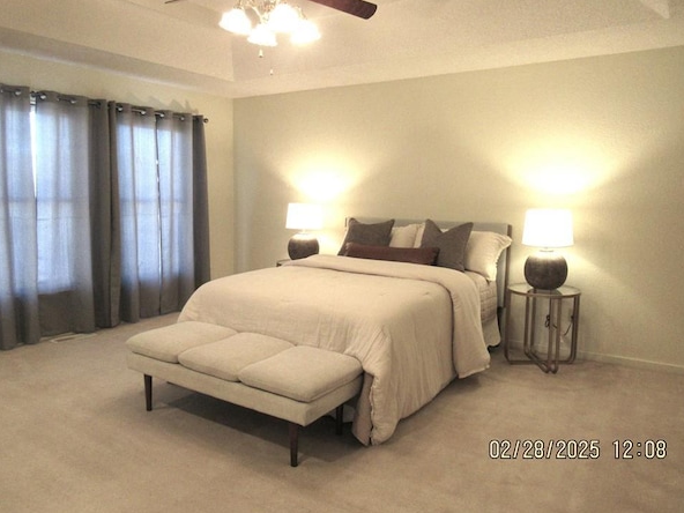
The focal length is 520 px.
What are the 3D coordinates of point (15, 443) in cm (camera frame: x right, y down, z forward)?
(-164, 93, 262)

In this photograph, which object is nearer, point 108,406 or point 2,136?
point 108,406

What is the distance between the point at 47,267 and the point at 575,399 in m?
4.13

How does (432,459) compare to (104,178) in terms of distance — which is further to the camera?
(104,178)

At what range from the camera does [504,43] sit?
350 cm

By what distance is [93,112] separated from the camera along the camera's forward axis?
452 cm

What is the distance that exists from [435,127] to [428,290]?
6.23 ft

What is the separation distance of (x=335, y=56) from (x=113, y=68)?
6.31ft

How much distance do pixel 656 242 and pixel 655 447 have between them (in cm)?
166

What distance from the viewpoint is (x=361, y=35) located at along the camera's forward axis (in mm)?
4035

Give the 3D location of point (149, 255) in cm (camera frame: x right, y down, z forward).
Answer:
(-188, -1, 508)

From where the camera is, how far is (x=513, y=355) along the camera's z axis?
13.5ft

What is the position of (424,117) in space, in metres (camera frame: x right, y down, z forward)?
(0.74, -1.25, 4.62)

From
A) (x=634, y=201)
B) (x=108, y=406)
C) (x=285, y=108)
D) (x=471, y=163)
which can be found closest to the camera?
(x=108, y=406)

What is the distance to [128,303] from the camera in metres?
4.87

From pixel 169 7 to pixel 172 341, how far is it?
265cm

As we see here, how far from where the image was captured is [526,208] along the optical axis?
13.7ft

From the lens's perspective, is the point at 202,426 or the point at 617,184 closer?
the point at 202,426

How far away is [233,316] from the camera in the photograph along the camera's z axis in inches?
128

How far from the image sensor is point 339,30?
4105 mm

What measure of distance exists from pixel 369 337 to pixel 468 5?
238 cm

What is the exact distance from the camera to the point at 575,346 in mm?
3916

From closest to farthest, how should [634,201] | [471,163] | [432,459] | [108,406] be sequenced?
[432,459] < [108,406] < [634,201] < [471,163]
